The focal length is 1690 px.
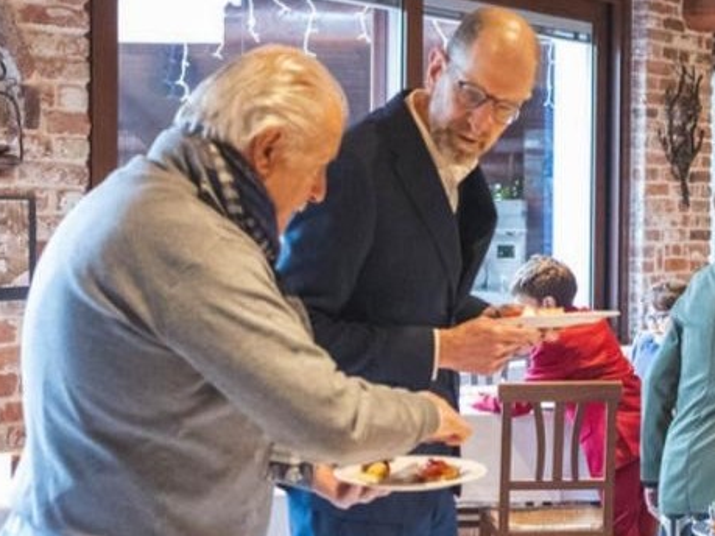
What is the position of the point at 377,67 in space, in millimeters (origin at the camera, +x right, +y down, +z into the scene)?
(82, -800, 6784)

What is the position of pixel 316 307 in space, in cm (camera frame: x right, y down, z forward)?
(-7, 7, 285)

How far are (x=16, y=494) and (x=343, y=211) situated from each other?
864 mm

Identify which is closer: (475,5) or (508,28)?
(508,28)

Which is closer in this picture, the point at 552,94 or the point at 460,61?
the point at 460,61

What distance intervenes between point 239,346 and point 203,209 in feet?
0.64

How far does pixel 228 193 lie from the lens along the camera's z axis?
2084 millimetres

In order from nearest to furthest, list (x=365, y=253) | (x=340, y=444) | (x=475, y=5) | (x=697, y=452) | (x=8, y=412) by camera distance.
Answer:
(x=340, y=444)
(x=365, y=253)
(x=697, y=452)
(x=8, y=412)
(x=475, y=5)

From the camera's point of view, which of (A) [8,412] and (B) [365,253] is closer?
(B) [365,253]

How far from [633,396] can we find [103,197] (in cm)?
394

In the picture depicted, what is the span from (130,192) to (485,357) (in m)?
0.93

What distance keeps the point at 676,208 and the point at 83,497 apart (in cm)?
658

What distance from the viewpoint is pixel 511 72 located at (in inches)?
115

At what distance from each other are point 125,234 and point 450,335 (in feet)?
3.01

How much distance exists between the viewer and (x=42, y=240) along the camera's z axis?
502 centimetres

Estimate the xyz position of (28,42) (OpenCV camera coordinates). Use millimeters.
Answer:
(-953, -652, 4961)

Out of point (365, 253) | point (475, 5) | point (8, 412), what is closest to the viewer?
point (365, 253)

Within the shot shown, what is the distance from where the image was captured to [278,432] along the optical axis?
196 centimetres

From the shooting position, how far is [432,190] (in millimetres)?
2940

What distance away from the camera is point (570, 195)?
26.5 ft

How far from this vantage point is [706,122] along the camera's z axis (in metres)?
8.53

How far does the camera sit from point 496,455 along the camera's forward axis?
5.65 metres

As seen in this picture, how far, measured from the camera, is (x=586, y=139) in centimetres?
804
